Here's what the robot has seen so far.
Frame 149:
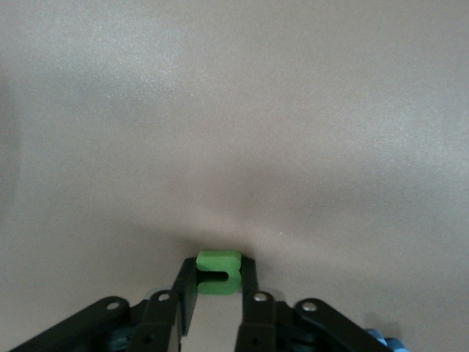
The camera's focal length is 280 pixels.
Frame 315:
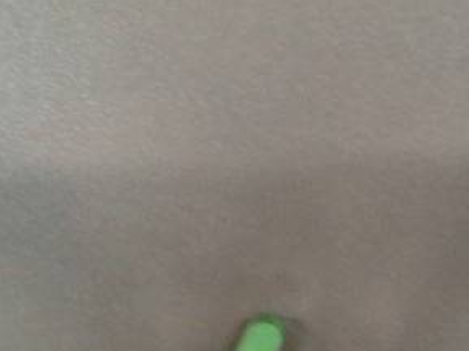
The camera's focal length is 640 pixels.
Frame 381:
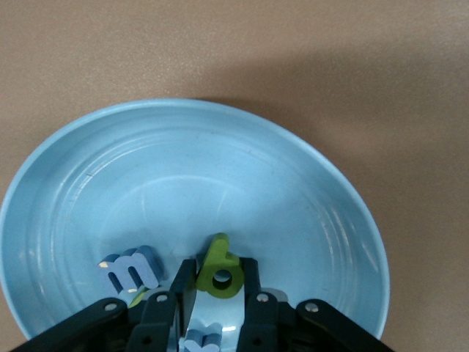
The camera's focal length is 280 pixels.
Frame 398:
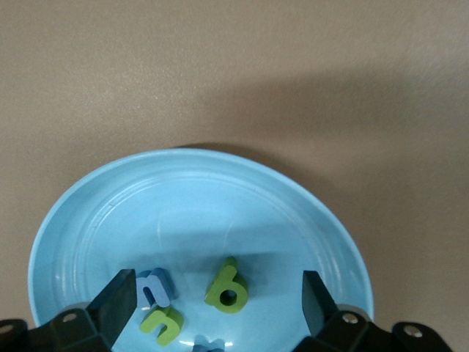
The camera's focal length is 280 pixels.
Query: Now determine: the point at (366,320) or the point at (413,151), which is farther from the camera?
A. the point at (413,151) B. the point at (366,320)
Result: A
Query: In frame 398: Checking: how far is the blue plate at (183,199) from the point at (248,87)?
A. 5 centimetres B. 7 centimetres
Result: B
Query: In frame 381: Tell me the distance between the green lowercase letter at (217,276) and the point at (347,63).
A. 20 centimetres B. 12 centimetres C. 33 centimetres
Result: B
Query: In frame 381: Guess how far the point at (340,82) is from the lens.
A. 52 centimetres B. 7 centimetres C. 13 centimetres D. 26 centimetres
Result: C
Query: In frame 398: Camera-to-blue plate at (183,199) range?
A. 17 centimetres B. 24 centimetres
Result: A
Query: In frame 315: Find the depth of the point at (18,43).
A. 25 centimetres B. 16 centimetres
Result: B
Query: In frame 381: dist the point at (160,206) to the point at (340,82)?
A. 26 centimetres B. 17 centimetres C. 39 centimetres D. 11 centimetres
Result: D
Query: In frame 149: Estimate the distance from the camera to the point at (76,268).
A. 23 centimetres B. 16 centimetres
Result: B
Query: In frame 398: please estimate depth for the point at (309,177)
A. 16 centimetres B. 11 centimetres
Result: A
